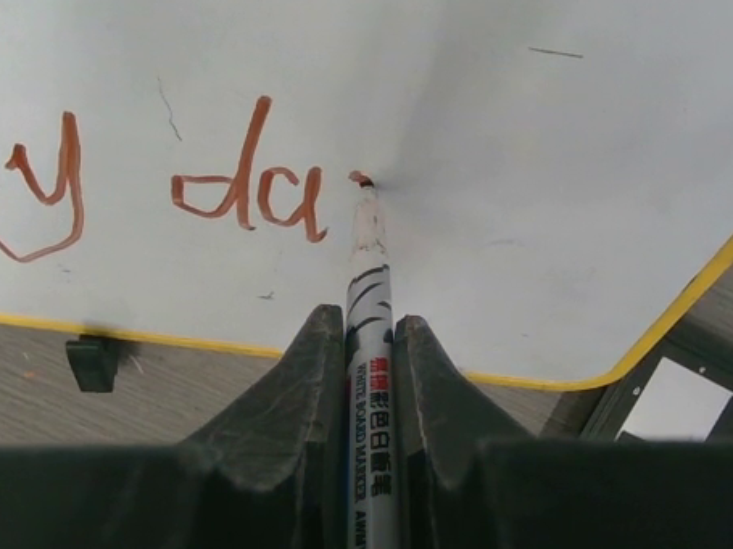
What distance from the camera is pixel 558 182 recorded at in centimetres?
17.6

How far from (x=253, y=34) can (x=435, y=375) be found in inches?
3.28

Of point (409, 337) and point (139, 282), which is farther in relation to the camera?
point (139, 282)

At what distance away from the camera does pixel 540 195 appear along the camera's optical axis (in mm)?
182

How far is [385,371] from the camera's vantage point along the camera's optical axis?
11.8cm

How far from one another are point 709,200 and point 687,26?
0.189 feet

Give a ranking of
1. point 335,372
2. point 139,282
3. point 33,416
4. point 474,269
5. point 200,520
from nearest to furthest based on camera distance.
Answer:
point 200,520
point 335,372
point 474,269
point 139,282
point 33,416

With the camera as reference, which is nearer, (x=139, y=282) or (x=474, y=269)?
(x=474, y=269)

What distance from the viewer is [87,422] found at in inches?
12.59

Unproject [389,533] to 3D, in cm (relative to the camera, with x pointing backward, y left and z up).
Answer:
(-9.6, -0.3, -3.5)

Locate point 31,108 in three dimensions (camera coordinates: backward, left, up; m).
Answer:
(-0.172, 0.083, 0.041)

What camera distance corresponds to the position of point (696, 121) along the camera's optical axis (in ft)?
0.497

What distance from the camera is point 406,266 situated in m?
0.216

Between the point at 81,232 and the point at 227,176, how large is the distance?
0.212 ft

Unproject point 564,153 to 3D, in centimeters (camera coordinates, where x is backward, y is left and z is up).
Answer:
(-16.6, -4.8, 2.9)

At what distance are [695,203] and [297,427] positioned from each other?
5.28 inches

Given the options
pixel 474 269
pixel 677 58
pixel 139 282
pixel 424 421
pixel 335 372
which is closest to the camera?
pixel 424 421

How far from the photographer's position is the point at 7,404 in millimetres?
318

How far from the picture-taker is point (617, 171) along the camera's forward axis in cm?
16.9

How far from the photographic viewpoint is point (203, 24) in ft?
0.469

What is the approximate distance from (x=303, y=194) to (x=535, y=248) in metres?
0.070

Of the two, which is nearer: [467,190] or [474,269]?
[467,190]

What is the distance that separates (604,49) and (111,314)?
0.208 m
